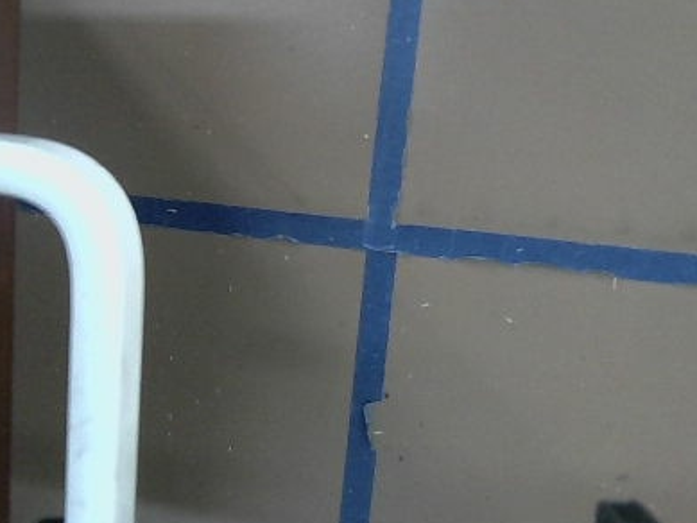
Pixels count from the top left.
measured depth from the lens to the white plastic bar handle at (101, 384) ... 12.0 centimetres
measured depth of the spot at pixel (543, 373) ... 27.0 centimetres
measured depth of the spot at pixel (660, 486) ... 27.2 centimetres
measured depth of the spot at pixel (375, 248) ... 26.7 centimetres
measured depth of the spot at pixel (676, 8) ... 25.0 centimetres
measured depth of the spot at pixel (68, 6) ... 26.2 centimetres
